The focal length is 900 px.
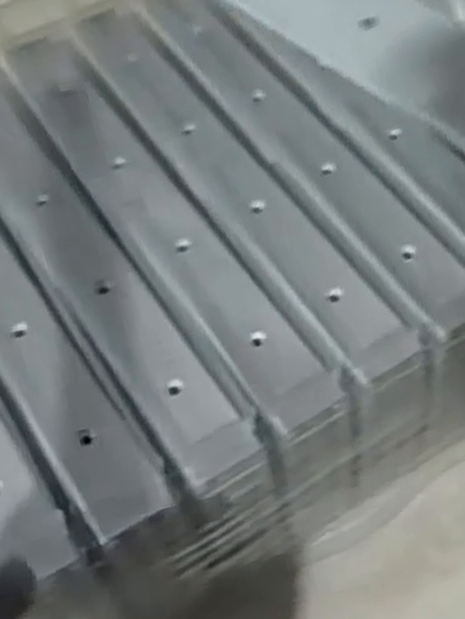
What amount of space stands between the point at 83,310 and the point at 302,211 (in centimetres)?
10.6

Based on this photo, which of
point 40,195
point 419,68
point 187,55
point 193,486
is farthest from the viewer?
point 187,55

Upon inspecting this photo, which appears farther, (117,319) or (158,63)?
(158,63)

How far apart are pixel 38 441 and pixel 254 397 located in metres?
0.084

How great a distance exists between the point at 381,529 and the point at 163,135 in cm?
21.6

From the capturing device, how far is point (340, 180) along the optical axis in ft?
1.362

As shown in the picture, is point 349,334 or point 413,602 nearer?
point 349,334

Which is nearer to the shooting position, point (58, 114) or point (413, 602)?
point (413, 602)

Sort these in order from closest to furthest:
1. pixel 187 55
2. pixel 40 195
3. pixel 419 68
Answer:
pixel 419 68
pixel 40 195
pixel 187 55

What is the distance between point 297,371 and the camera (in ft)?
1.171

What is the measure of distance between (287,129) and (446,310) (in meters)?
0.125

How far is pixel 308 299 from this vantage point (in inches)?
14.86

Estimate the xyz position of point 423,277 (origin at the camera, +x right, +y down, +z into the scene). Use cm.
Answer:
(8.1, -1.4, 37.9)

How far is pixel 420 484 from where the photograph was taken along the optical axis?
43.9 centimetres

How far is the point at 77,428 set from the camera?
351 mm

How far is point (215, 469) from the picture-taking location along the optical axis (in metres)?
0.339

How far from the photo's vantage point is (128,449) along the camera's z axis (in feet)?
1.131

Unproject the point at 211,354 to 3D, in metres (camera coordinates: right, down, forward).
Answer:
(-0.008, 0.018, 0.367)

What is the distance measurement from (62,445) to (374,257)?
152 millimetres

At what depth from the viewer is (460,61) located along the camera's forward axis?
11.40 inches

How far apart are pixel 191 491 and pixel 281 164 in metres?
0.164

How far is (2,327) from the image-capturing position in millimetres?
380

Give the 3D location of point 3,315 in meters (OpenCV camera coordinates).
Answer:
(-0.094, 0.003, 0.384)
